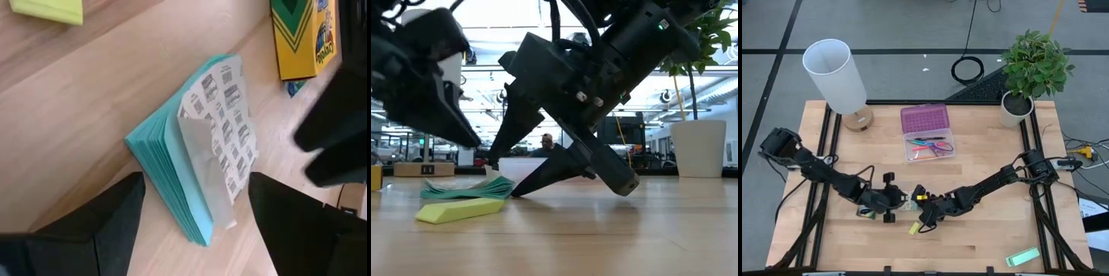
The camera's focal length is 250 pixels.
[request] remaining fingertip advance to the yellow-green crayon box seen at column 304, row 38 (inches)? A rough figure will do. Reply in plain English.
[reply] Along the tool axis, the yellow-green crayon box seen at column 304, row 38 sits beyond the tool tip by 4 inches.
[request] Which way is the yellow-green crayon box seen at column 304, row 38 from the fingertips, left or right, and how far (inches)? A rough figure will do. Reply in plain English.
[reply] The horizontal offset in the image from the tool tip to the yellow-green crayon box seen at column 304, row 38 is 3 inches right.
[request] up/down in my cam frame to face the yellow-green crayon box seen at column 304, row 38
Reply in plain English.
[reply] In the gripper's camera frame, the direction toward the yellow-green crayon box seen at column 304, row 38 is up.
